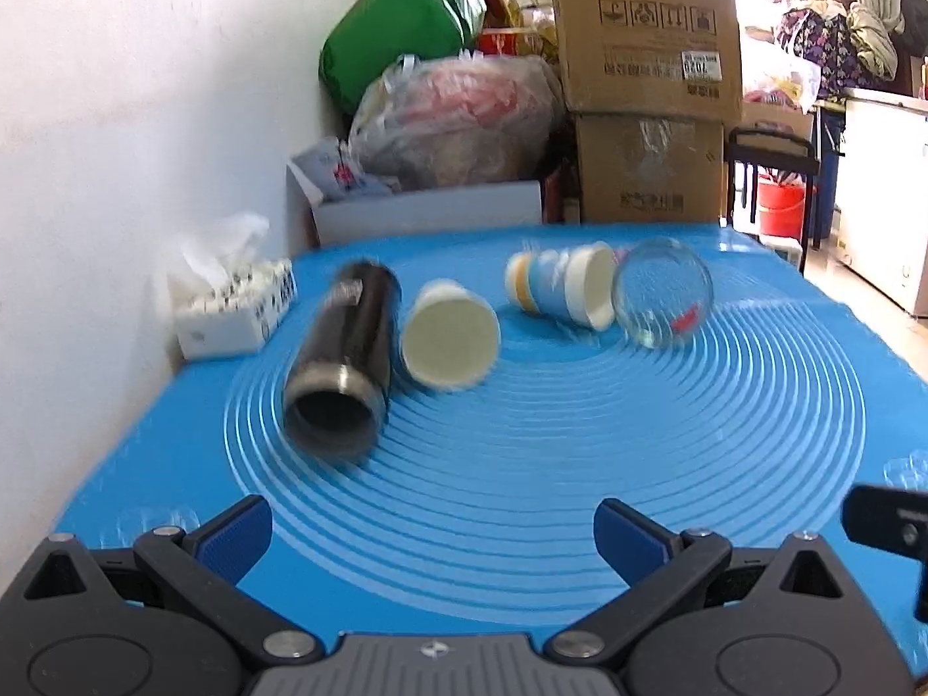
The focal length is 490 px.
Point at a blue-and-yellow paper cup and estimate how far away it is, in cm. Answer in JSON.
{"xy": [558, 285], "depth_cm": 38.3}
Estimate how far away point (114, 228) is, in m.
0.356
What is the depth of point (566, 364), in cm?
36.0
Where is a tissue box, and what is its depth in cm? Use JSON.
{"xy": [234, 314], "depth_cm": 42.5}
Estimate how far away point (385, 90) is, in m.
0.736
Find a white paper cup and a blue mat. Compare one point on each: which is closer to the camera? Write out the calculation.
White paper cup: at (450, 345), depth ≈ 33.9 cm
Blue mat: at (565, 468), depth ≈ 26.6 cm
Depths: 26.6 < 33.9
Answer: blue mat
